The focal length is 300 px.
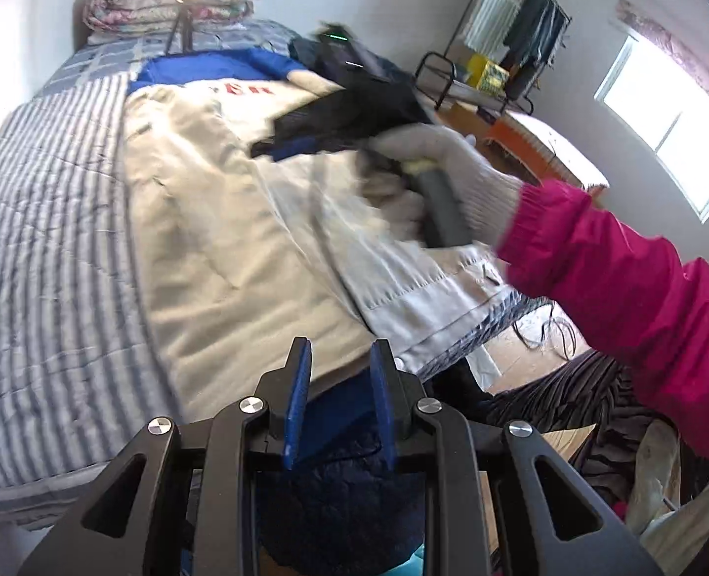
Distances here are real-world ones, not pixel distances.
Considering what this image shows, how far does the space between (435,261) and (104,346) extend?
0.375m

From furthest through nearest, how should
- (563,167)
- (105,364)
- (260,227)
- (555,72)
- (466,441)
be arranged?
(555,72) → (563,167) → (260,227) → (105,364) → (466,441)

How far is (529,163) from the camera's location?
166.6 centimetres

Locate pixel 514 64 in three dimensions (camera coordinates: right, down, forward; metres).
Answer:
(1.479, -1.972, 1.921)

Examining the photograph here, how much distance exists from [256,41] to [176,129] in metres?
0.836

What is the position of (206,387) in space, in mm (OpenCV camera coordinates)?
(-117, 81, 215)

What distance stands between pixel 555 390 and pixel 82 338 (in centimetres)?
53.2

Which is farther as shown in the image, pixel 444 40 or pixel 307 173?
pixel 444 40

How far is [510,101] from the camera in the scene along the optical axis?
2.556 metres

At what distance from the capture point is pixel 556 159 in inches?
58.82

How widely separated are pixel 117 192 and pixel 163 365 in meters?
0.228

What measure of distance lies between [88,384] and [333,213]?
1.006 ft

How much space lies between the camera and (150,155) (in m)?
0.262

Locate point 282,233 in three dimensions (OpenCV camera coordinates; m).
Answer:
(-0.070, -0.053, 0.289)

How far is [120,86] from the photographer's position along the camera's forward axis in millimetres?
402

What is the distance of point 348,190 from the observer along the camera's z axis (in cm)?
37.4

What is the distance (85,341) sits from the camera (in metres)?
0.186

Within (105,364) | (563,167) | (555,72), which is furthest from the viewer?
(555,72)

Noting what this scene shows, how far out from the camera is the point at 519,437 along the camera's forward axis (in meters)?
0.065

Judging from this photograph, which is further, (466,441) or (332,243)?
(332,243)

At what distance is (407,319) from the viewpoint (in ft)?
0.987

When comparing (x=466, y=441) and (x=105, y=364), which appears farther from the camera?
(x=105, y=364)

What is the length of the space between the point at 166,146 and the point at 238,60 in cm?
42.9
